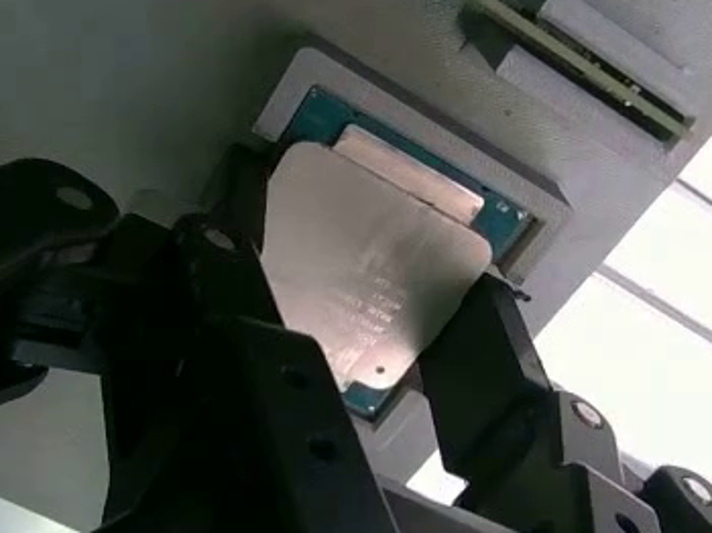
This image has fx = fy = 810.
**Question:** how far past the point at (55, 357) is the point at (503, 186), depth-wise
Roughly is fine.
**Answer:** roughly 5 cm

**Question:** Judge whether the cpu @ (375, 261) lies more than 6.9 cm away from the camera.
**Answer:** yes

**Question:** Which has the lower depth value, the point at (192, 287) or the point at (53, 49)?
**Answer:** the point at (192, 287)

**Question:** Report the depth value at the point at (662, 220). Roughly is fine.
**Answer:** roughly 17 cm

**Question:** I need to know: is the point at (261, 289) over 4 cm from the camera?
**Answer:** yes

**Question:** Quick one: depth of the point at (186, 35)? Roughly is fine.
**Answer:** roughly 14 cm

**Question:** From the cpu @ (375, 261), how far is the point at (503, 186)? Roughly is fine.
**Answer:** roughly 3 cm

